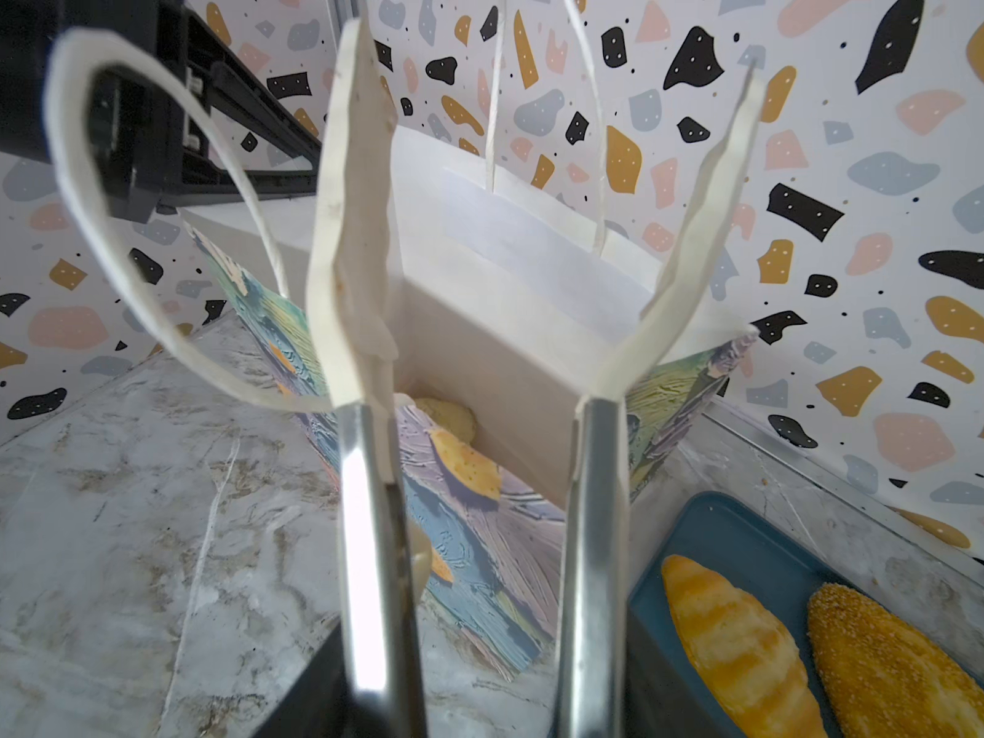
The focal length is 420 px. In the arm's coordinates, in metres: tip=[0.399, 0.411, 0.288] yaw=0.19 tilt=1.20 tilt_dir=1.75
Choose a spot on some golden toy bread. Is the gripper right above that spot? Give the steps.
Golden toy bread: pixel (741, 649)
Where the gripper would land: (472, 712)
Error right in the image ≈ 0.178 m
Error up in the image ≈ 0.027 m
Image right, in the arm's axes = (cos(yaw), sin(yaw)) = (cos(0.19), sin(0.19)) = (0.982, 0.189)
Image up, in the arm's axes = (-sin(yaw), cos(yaw)) = (-0.189, 0.982)
Move = error right × image right + error up × image up = 0.178 × (0.982, 0.189) + 0.027 × (-0.189, 0.982) = (0.170, 0.060) m
New position = tip + move = (0.399, 0.411) + (0.170, 0.060) = (0.569, 0.471) m
Distance to move = √(0.170² + 0.060²) = 0.180 m
Lined up (within 0.02 m)? 0.180 ≥ 0.02, so no
